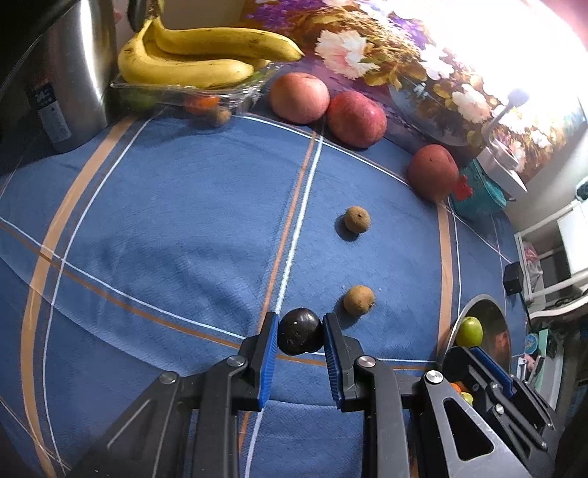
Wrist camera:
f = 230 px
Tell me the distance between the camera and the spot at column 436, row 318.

roughly 0.223 m

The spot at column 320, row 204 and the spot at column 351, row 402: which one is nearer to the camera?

the spot at column 351, row 402

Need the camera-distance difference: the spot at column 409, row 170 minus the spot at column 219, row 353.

roughly 0.124 m

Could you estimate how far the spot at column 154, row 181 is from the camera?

roughly 0.169 m

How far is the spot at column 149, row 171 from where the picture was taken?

roughly 0.170 m

